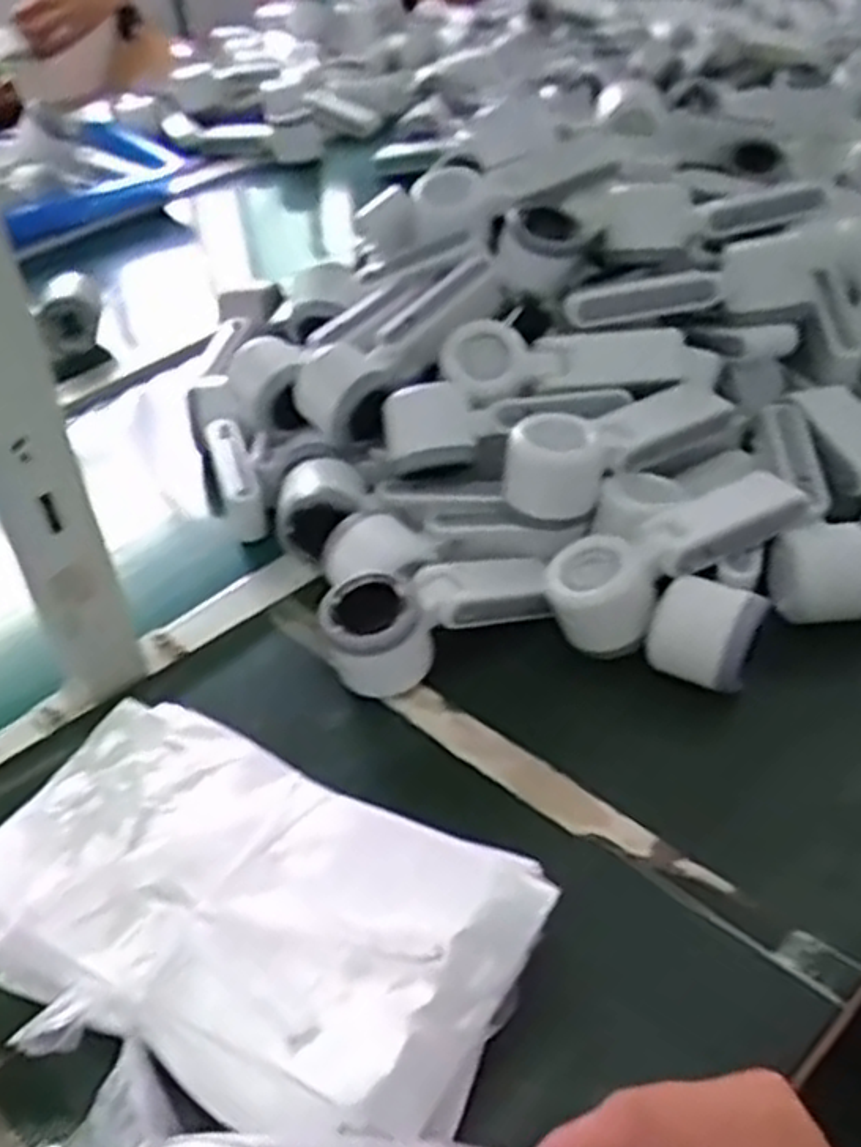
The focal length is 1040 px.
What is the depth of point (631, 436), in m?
0.65
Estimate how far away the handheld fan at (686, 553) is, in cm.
64.2
